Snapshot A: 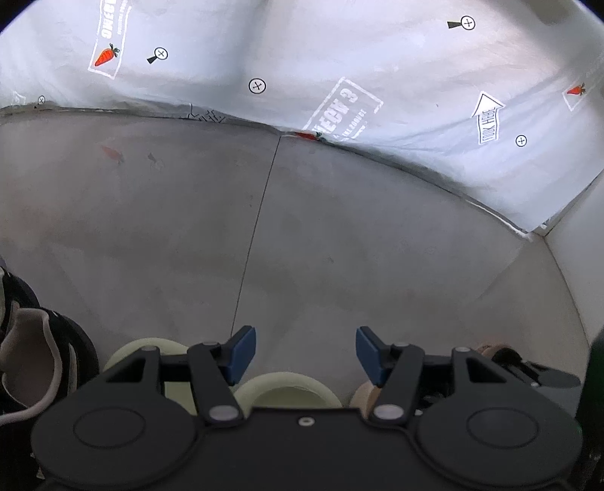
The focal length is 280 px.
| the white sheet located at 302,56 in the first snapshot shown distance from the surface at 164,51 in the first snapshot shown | 243 millimeters. |
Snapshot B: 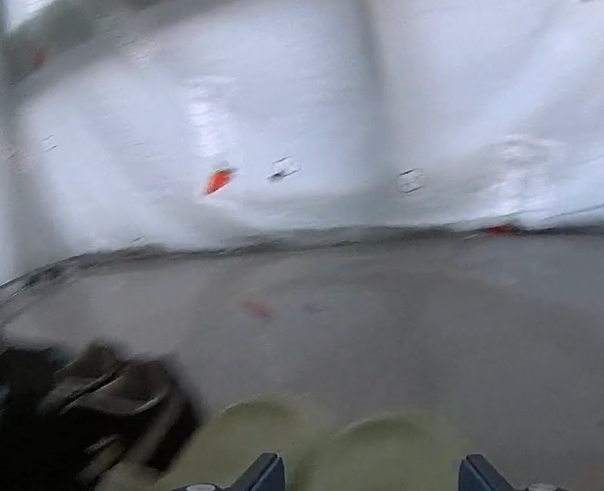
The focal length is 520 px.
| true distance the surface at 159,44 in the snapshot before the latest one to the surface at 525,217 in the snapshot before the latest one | 902 millimeters. |
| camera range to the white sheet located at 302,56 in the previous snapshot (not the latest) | 361 millimeters. |
